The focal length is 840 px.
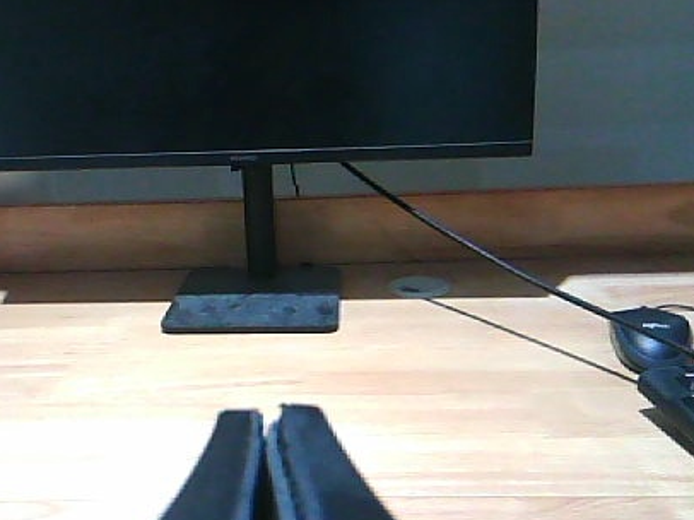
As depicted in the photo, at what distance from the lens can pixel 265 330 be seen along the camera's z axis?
795 mm

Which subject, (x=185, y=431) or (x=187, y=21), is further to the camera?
(x=187, y=21)

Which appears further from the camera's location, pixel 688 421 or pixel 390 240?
pixel 390 240

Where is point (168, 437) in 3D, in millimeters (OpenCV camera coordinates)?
(-130, 130, 613)

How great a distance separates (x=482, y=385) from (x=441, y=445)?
4.01 inches

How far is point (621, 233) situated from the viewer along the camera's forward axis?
98.8cm

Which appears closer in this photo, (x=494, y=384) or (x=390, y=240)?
(x=494, y=384)

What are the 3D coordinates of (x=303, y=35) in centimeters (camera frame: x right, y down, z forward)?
(-4.0, -20.5, 77.2)

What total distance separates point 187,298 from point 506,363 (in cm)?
33.2

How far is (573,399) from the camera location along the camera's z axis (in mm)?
669

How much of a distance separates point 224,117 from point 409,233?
0.283 metres

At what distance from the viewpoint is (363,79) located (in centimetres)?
78.4

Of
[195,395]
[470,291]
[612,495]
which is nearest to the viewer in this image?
[612,495]

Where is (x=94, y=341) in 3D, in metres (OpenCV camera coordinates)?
(-0.236, 0.077, 0.780)

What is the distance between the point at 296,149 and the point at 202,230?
215 millimetres

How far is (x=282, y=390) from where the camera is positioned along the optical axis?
68.3 centimetres

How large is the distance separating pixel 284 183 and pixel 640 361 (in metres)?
0.441

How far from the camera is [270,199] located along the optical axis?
35.43 inches

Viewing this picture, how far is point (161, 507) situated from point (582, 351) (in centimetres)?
39.7

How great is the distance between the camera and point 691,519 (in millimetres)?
523

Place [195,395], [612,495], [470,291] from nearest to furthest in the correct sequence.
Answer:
[612,495] → [195,395] → [470,291]

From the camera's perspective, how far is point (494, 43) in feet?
2.550

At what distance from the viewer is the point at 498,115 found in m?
0.793
